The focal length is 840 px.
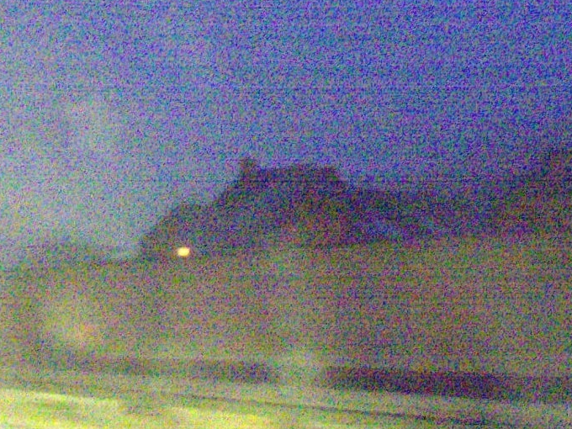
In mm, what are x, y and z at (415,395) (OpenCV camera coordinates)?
(1059, 1426, 6647)

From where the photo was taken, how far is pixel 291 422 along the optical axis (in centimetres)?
898

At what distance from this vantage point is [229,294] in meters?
10.0

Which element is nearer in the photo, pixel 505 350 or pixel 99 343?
pixel 505 350

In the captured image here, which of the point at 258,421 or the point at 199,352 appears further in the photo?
the point at 199,352

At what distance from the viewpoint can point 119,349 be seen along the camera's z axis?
37.9 feet

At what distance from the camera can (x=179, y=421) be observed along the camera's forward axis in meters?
10.2

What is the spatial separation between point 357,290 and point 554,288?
2.20 metres

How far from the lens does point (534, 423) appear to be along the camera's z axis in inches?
233

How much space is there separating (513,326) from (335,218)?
5115 centimetres

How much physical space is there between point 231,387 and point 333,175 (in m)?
61.2

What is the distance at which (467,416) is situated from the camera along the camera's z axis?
20.8ft

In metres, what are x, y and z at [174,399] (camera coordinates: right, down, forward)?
(-1.19, 1.92, 8.91)

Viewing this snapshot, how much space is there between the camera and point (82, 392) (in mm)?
10116

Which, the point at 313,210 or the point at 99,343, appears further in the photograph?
the point at 313,210

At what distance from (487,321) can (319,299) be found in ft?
6.87

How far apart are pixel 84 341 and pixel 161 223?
158 ft

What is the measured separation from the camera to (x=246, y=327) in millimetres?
9690

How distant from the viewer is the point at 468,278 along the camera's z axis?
763 centimetres

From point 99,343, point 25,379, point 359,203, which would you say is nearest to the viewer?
point 25,379

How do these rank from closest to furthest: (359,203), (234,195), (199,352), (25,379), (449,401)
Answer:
(449,401) → (199,352) → (25,379) → (234,195) → (359,203)

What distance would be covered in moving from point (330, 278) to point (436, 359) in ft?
5.01

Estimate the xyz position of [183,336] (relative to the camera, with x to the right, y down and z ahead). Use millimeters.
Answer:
(-1266, 1494, 10527)
